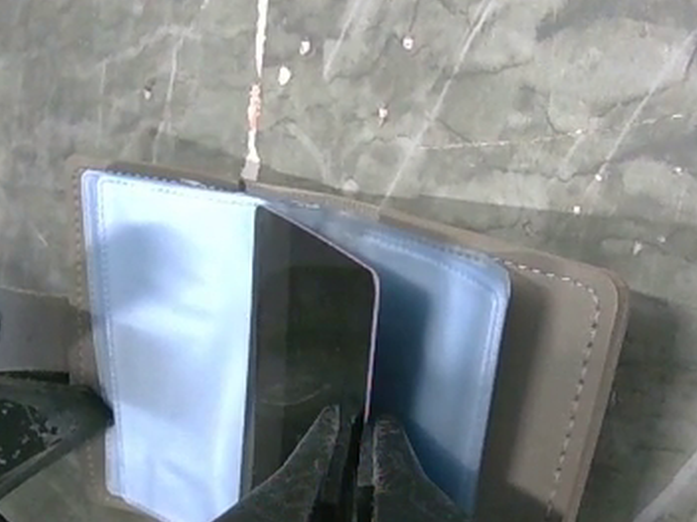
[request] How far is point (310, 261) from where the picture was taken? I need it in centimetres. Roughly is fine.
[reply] 16 centimetres or so.
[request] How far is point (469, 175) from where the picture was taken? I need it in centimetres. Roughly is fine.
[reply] 15 centimetres or so.
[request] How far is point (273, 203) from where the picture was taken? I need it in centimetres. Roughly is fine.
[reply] 17 centimetres or so.
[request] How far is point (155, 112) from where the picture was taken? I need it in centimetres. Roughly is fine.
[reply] 22 centimetres or so.
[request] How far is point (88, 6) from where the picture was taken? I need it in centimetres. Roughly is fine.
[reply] 23 centimetres or so.
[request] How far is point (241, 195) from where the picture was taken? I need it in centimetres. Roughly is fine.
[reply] 17 centimetres or so.
